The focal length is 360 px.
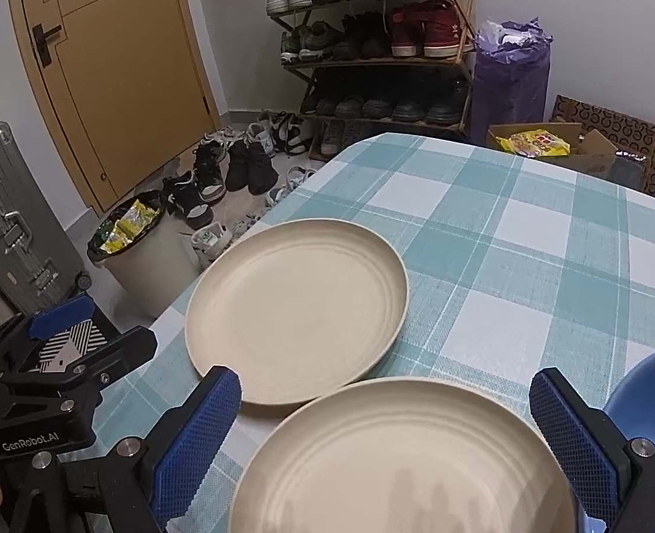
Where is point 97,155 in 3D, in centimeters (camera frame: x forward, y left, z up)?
(148.6, 118.6, 54.7)

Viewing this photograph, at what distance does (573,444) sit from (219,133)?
1917 mm

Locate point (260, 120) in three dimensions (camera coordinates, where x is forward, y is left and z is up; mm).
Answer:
(1636, 345, 703)

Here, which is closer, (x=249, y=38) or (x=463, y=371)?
(x=463, y=371)

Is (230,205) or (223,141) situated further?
(223,141)

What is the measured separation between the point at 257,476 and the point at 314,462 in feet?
0.130

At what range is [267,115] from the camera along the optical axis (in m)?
1.633

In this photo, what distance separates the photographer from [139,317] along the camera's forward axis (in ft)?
3.393

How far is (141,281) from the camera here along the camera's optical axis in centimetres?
86.2

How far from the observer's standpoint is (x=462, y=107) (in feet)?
3.179

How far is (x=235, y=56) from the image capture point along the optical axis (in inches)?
66.51

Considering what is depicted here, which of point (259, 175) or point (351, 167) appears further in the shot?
point (259, 175)

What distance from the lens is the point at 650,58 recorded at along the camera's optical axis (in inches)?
23.67

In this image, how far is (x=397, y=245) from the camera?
1.158 ft

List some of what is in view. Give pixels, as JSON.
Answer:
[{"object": "silver suitcase", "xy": [5, 218]}]

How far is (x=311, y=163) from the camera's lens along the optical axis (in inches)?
56.76

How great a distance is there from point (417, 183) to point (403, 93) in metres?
0.847

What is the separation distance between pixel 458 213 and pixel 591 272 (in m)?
0.159
